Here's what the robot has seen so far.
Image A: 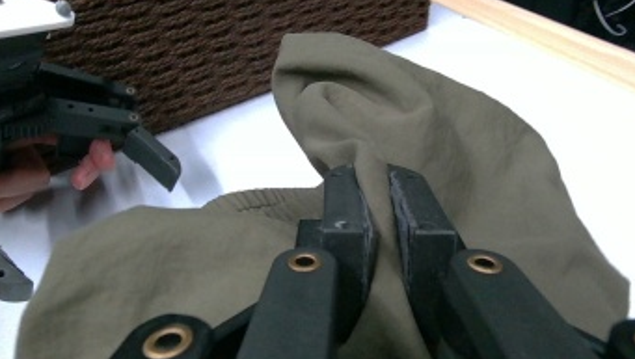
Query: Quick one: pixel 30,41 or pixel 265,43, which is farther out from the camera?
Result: I'd go with pixel 265,43.
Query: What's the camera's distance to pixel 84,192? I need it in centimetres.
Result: 31 cm or so.
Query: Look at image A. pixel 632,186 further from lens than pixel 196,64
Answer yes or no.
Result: No.
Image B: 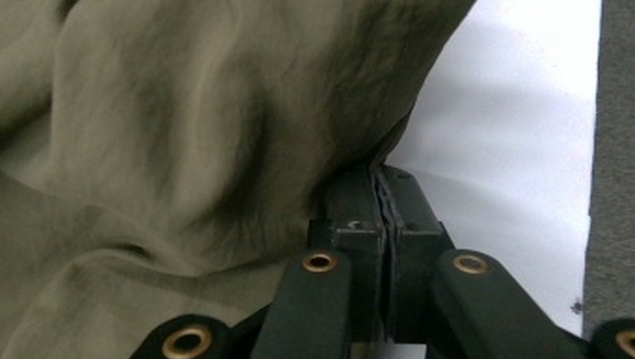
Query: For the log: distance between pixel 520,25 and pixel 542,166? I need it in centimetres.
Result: Roughly 5 cm.
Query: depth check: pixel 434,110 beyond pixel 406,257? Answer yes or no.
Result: Yes.
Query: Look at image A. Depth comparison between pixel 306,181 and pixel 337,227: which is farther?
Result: The more distant is pixel 306,181.
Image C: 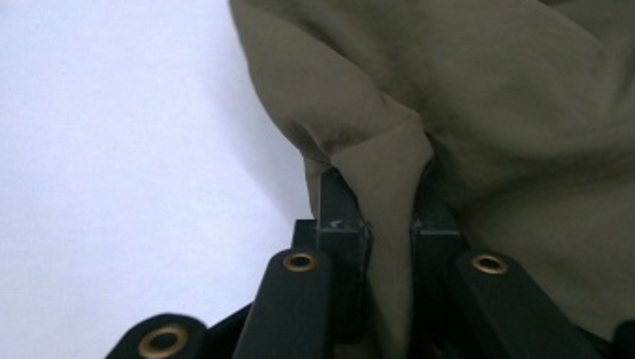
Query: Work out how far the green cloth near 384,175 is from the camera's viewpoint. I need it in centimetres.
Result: About 9 cm from the camera.
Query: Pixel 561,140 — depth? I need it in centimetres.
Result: The camera is 10 cm from pixel 561,140.
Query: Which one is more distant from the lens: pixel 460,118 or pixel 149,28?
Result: Pixel 149,28, I'd say.
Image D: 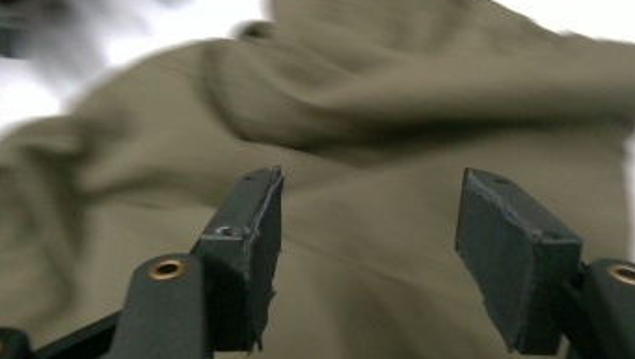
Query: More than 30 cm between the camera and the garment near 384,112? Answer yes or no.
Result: No.
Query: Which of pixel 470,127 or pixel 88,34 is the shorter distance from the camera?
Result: It's pixel 470,127.
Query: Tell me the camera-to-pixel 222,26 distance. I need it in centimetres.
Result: 27 cm or so.
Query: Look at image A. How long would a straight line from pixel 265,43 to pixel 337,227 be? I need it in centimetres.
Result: About 29 cm, straight-line.
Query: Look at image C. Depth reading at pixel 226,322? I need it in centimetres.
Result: About 7 cm from the camera.
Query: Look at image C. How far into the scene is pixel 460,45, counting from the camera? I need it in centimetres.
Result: About 12 cm.
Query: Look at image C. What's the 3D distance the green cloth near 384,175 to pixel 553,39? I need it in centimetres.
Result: About 8 cm, straight-line.
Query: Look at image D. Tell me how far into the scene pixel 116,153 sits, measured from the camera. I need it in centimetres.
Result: The depth is 20 cm.
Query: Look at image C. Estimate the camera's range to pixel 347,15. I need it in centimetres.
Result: Pixel 347,15 sits about 13 cm away.
